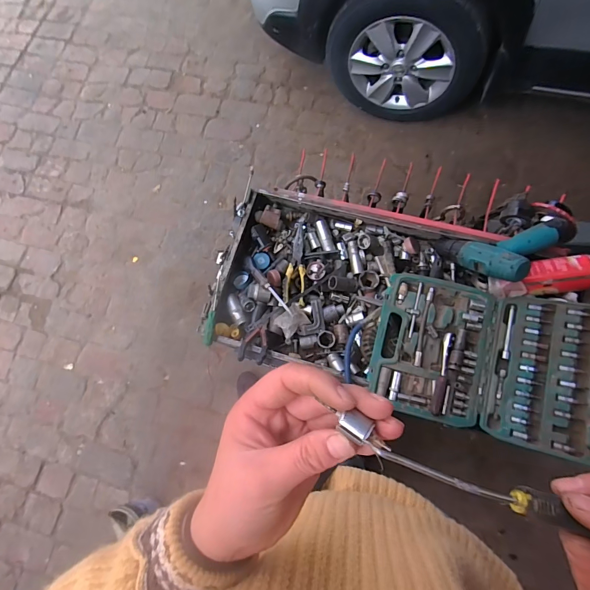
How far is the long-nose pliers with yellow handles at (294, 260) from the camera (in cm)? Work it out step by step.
Edges: (303, 216), (285, 303)
True span ≈ 19.1 cm
Span in the image = √((303 - 285)² + (303 - 216)²) = 89 px
Focal length ≈ 360 px
Distance = focal length · true span / span in the image = 360 · 19.1 / 89 = 77.3 cm
